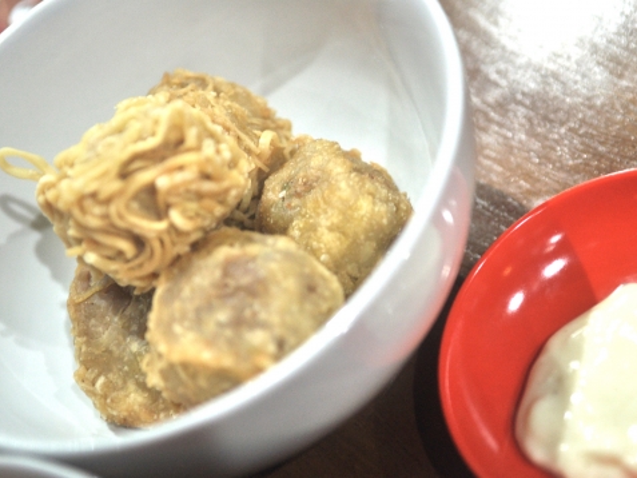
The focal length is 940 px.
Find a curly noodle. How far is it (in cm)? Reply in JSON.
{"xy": [140, 186], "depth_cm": 18.9}
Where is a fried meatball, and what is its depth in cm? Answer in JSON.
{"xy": [234, 313], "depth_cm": 18.1}
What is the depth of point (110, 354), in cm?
21.7
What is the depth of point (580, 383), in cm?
20.7
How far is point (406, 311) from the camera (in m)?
0.17
